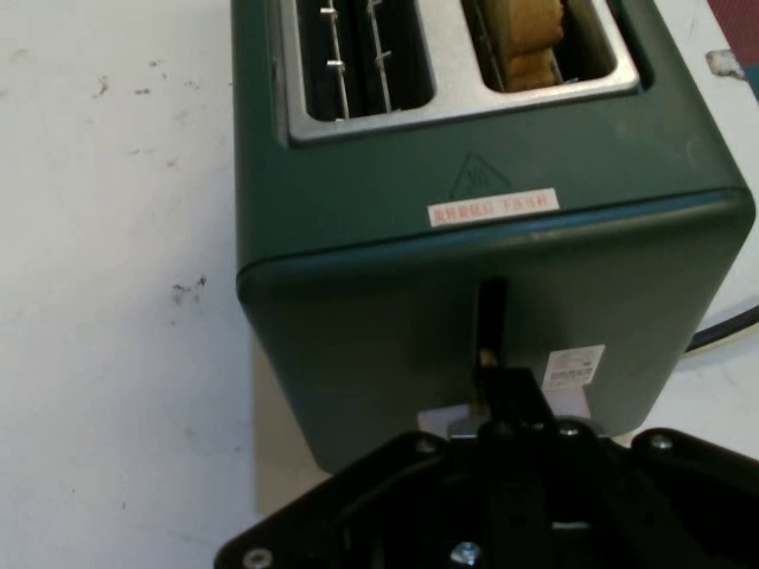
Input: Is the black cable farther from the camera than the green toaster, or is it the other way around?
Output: Checking the black cable against the green toaster, the farther from the camera turns out to be the black cable.
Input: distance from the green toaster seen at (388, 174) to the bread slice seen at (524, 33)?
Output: The 3D distance between the green toaster seen at (388, 174) and the bread slice seen at (524, 33) comes to 0.061 metres.
